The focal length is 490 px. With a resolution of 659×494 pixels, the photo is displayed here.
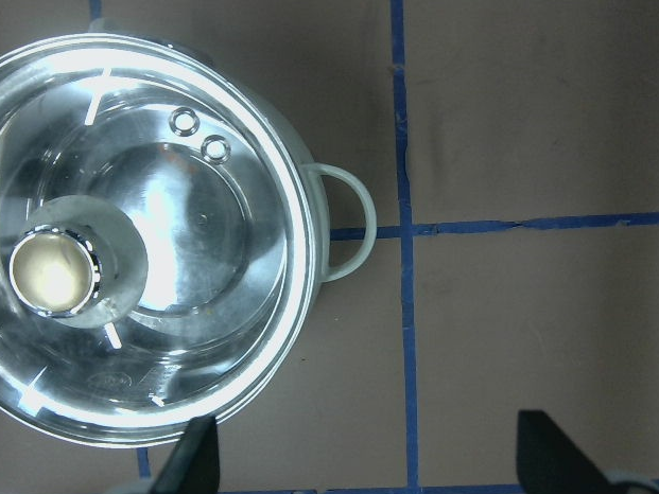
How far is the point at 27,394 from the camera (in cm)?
30.1

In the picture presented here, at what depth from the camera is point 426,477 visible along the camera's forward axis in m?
0.440

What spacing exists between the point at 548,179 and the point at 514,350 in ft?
0.477

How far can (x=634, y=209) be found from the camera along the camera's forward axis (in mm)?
401

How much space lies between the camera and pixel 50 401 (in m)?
0.304

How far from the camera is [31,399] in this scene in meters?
0.301

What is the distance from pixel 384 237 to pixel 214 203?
0.141 meters

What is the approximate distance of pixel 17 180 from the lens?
0.329 m

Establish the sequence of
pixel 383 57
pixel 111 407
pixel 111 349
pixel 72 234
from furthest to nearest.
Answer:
pixel 383 57
pixel 111 349
pixel 111 407
pixel 72 234

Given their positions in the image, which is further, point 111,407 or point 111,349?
point 111,349

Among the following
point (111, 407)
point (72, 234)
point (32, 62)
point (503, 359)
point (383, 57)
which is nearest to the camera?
point (72, 234)

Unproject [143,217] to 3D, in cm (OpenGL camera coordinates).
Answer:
(-13.8, 2.2, -36.6)

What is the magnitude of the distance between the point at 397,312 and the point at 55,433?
0.856ft

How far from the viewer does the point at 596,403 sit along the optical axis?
0.425 m

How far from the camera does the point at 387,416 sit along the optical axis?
1.419 ft

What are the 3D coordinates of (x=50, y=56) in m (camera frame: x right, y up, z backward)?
(-0.156, 0.107, -0.274)

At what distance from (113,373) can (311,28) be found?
0.296 metres

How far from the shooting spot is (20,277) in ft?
0.744

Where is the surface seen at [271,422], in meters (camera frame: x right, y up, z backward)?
(-0.052, -0.156, -0.438)

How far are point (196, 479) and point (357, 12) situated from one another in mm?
363

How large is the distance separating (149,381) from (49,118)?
0.183 m

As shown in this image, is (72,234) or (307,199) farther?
(307,199)

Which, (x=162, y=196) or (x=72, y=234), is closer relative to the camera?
(x=72, y=234)
